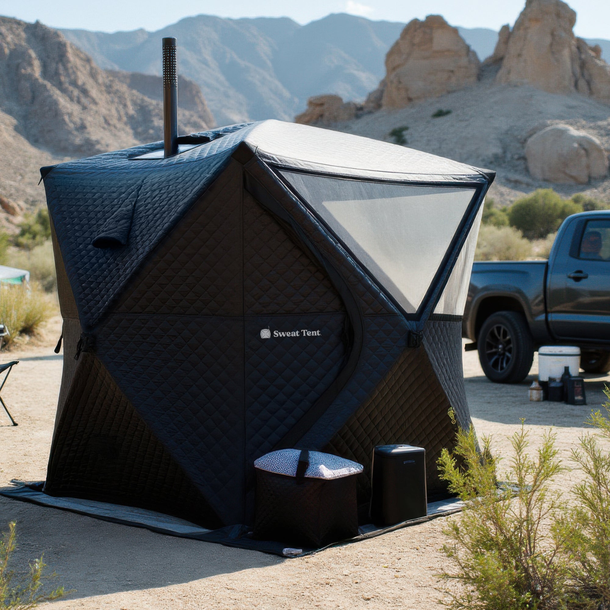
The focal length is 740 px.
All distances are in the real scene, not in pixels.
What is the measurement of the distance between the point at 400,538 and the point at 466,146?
54024mm

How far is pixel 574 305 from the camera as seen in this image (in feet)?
28.7

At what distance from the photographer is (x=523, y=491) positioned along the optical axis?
9.81 ft

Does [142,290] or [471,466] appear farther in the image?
[142,290]

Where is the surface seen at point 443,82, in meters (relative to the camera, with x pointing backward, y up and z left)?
(-65.75, 19.69, -12.31)

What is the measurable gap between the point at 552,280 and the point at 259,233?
566cm

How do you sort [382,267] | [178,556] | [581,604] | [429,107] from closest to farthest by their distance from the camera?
[581,604] < [178,556] < [382,267] < [429,107]

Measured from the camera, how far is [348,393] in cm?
441

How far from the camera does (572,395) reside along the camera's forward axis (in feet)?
27.1

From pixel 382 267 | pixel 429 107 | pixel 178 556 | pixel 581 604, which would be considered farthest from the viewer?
pixel 429 107

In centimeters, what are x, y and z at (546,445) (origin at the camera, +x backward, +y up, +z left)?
(-291, -55, -94)

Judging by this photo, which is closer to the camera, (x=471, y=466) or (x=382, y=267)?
(x=471, y=466)

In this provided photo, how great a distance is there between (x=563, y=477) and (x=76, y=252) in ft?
12.3

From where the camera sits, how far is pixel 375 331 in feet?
14.7

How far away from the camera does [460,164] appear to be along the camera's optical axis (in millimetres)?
5391

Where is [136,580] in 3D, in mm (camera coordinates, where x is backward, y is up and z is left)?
(-3479, -1294, 792)

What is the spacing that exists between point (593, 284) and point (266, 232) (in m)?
5.57

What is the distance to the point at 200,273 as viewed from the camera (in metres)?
4.33

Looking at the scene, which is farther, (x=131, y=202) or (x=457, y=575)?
(x=131, y=202)

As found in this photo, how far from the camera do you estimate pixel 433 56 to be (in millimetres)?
66500

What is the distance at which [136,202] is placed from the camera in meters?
4.75

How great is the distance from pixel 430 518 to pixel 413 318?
1.21 m

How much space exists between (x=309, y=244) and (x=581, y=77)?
212 feet
